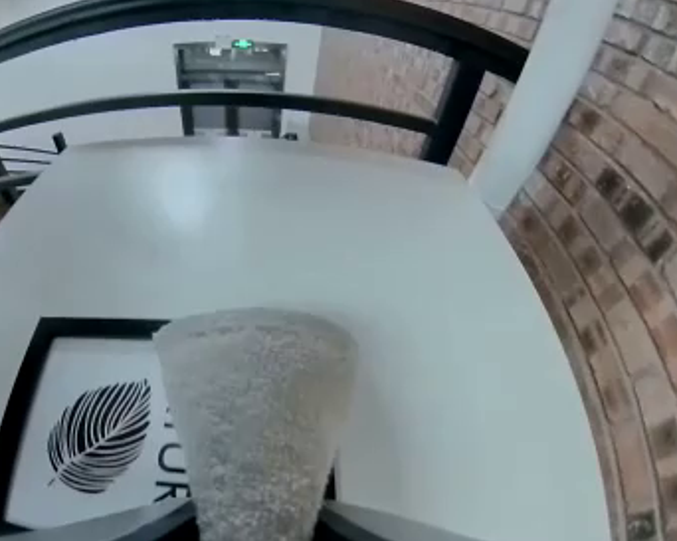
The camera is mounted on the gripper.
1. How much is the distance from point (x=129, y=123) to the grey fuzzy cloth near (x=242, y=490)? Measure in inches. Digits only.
193.6
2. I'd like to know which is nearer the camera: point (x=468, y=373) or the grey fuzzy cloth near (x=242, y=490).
grey fuzzy cloth near (x=242, y=490)
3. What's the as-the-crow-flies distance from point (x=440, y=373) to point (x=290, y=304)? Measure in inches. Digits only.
4.8
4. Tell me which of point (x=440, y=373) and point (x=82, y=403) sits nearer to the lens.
point (x=82, y=403)
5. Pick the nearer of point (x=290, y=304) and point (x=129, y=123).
point (x=290, y=304)
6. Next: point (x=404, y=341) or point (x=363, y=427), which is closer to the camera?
point (x=363, y=427)
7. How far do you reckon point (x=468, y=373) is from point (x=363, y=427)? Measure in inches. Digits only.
4.0
